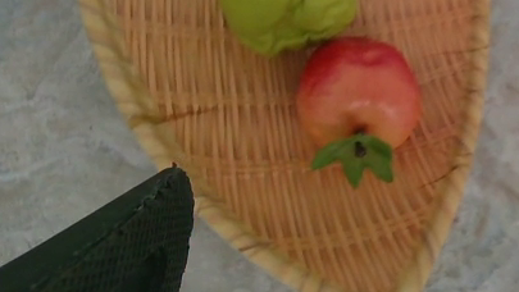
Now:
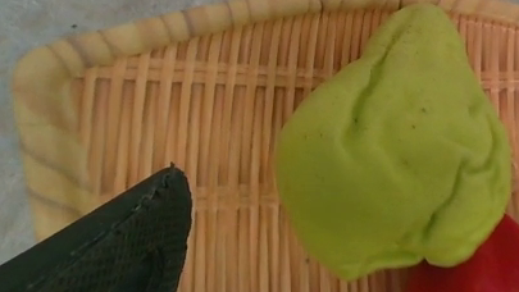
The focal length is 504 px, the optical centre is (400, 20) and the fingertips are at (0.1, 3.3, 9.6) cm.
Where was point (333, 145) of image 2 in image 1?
out of view
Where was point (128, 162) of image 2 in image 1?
[131, 2]
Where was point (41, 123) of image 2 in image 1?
out of view
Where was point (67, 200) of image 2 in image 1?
[100, 10]
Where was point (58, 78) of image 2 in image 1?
out of view
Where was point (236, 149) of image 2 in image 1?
[194, 6]
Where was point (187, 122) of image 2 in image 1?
out of view
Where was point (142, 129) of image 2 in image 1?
out of view
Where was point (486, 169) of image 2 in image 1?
out of view
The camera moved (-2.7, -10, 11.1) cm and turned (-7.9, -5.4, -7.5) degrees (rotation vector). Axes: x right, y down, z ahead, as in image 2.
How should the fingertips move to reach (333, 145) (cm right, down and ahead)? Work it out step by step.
Match in image 1: out of view, so can't triangulate
Depth ≈ 12.6 cm
Right of the camera = (x - centre x) · depth / focal length = (333 - 400) · 12.6 / 504 = -1.7 cm
Down from the camera = (y - centre y) · depth / focal length = (145 - 20) · 12.6 / 504 = 3.1 cm
Offset = (right, down, depth) - fingertips = (-1.7, 3.1, 12.6) - (0.1, 3.3, 9.6) = (-1.8, -0.2, 3.0) cm
Between the fingers? no
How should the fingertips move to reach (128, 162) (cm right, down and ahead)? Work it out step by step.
Match in image 1: (131, 2)
Lens distortion: small
With the camera's turn undone = (131, 2) rotated by (7.9, 5.4, 7.5) degrees = (194, -97)
Disparity in y = -97 - 162 = -259 px
Pixels from centre = -97 - 20 = -117 px
Depth = (focal length · move down - pixels from centre · move ahead) / disparity = (504 · (-10) - (-117) · 11.1) / (-259) = (-5040 - (-1298.7)) / (-259) = -3741.3 / (-259) = 14.4 cm
Right of the camera = (x - centre x) · depth / focal length = (128 - 400) · 14.4 / 504 = -7.8 cm
Down from the camera = (y - centre y) · depth / focal length = (162 - 20) · 14.4 / 504 = 4.1 cm
Offset = (right, down, depth) - fingertips = (-7.8, 4.1, 14.4) - (0.1, 3.3, 9.6) = (-7.9, 0.8, 4.8) cm
Between the fingers? no
